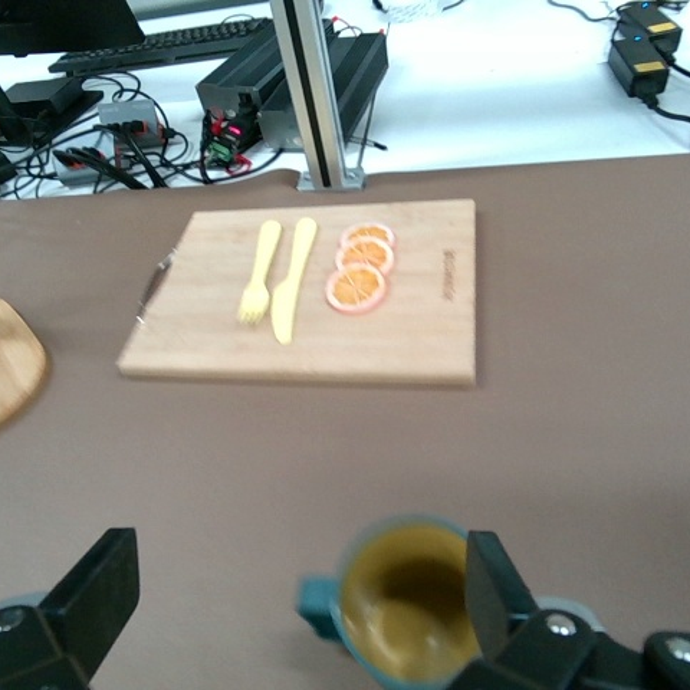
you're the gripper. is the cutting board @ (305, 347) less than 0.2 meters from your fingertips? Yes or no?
no

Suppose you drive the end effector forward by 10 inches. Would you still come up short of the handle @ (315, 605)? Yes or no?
no

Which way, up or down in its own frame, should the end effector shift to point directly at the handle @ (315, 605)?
down

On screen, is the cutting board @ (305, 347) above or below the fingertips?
above

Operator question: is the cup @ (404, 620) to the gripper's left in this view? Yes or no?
no

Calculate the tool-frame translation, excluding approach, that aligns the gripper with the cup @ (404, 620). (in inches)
1.9 right; 4.0 down

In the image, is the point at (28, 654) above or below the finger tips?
below

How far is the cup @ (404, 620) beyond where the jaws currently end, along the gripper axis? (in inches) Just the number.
5.5

